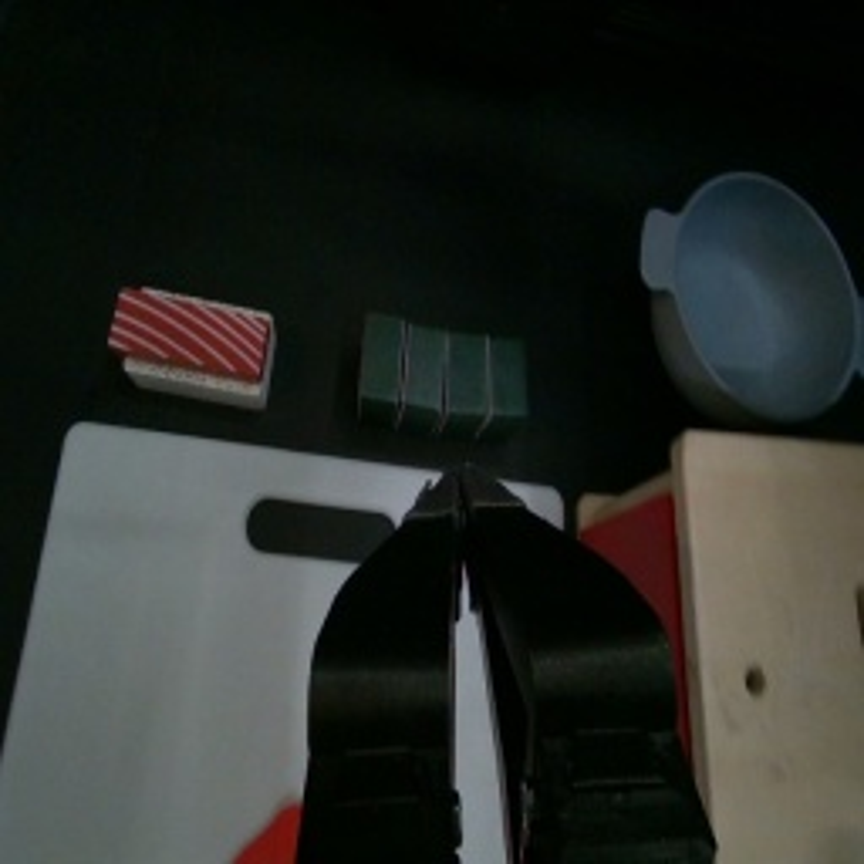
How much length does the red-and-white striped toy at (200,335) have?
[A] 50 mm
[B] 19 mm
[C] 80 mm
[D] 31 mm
[C]
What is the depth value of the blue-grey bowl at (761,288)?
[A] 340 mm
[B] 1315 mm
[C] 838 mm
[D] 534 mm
[A]
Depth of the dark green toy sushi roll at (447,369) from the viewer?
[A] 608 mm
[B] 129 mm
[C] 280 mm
[C]
